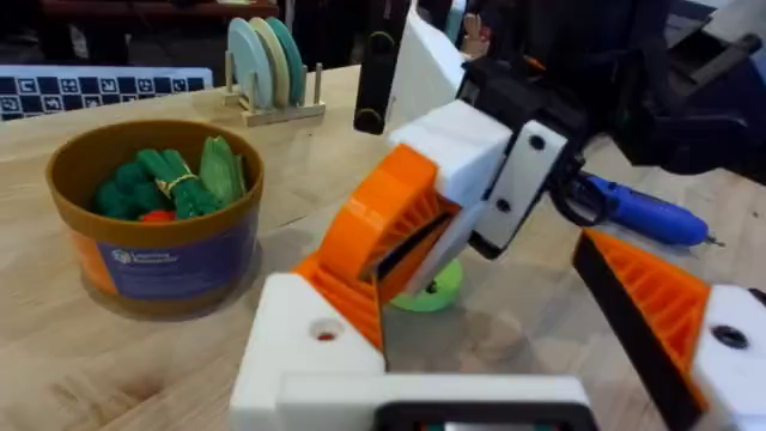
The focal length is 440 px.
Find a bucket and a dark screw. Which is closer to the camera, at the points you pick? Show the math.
Bucket: at (165, 268), depth ≈ 28.3 cm
Dark screw: at (727, 334), depth ≈ 11.4 cm
Compare the depths: 11.4 < 28.3
Answer: dark screw
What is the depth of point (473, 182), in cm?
18.6
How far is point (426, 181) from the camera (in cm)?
15.3
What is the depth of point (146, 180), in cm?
33.2
